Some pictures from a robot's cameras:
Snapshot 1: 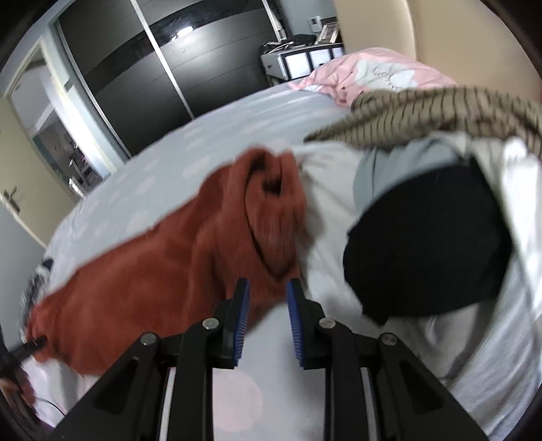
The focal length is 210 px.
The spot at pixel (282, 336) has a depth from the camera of 7.0 in.
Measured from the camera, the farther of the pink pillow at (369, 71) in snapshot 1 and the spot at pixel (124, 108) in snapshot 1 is the spot at pixel (124, 108) in snapshot 1.
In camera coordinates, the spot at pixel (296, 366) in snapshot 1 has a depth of 6.1 in.
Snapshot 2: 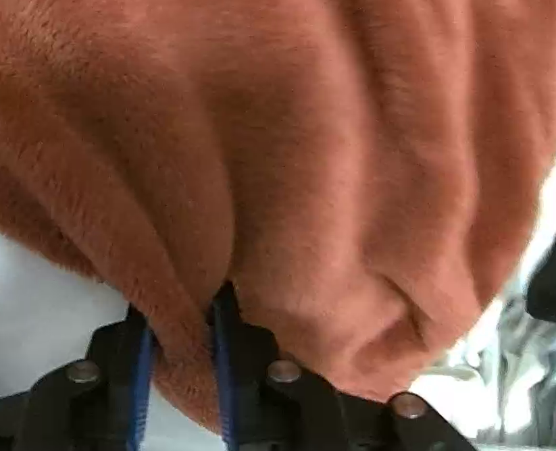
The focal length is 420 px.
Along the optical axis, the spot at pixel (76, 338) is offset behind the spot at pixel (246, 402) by 1.4 in.
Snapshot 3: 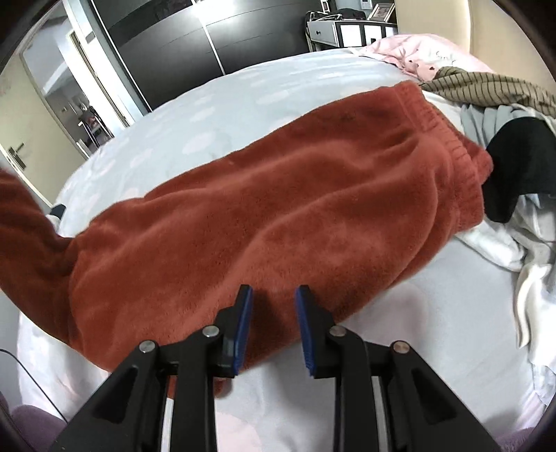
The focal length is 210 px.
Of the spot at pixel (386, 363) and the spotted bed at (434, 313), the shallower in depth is the spot at pixel (386, 363).
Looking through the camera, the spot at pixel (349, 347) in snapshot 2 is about 5.4 in away.
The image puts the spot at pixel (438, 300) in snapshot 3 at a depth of 5.2 in.
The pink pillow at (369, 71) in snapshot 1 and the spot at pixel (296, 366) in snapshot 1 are 25.3 in apart.
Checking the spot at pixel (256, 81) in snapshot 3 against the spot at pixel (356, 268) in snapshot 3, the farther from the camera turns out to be the spot at pixel (256, 81) in snapshot 3.
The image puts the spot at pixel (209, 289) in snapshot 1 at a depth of 6.8 in.
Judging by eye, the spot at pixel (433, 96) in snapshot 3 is 8.0 in from the camera.
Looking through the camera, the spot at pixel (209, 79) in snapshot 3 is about 52.2 in away.
